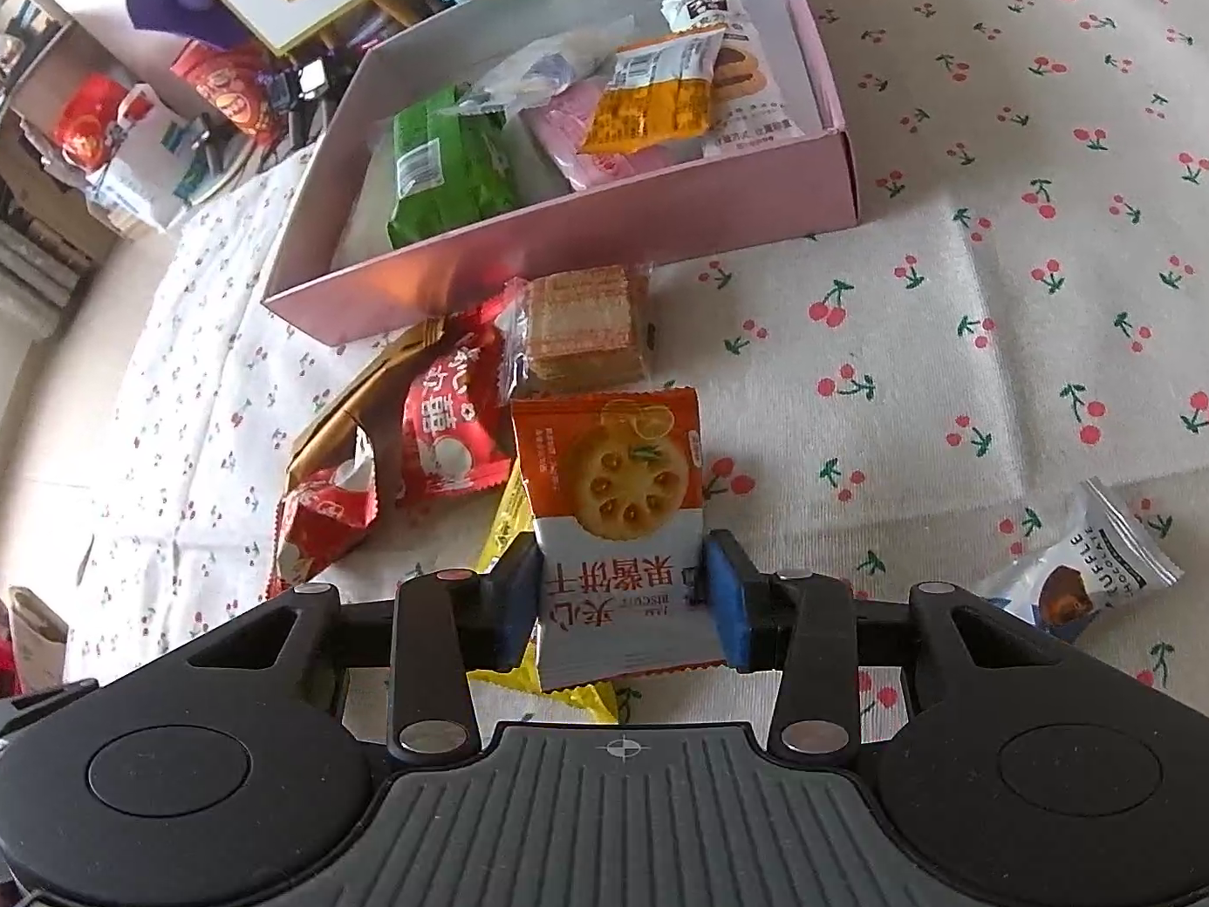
Suppose a sound pulse were emitted from the camera. Which would it hit later, the orange-and-white biscuit packet at 611,467 or the green pack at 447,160?
a: the orange-and-white biscuit packet b: the green pack
b: the green pack
If a laser pointer held at the yellow packet at 655,97 put its dot on the green pack, in which direction across the image was it shining, right or left?
a: left b: right
a: left
Does the orange-and-white biscuit packet at 611,467 fail to be farther from the lens than the green pack?
a: yes b: no
a: yes
Measuring x from the photo's centre, increasing to the right, is the cherry-print cloth at 1076,277's horizontal error negative or positive?
a: positive b: negative
a: positive
